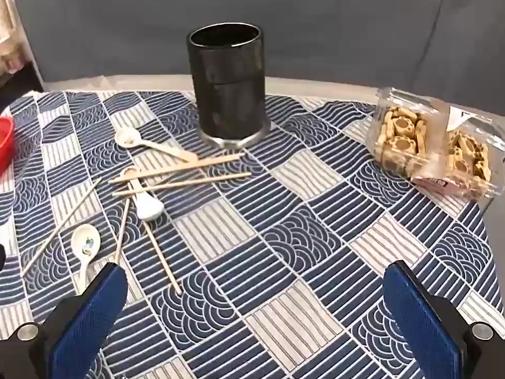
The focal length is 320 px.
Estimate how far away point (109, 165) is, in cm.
45.9
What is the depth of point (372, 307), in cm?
29.1
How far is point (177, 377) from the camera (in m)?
0.251
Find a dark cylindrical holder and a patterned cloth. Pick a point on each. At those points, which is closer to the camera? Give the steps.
Dark cylindrical holder: at (224, 52), depth ≈ 37.0 cm
Patterned cloth: at (278, 374), depth ≈ 25.2 cm
Comparison: 25.2 < 37.0
Answer: patterned cloth
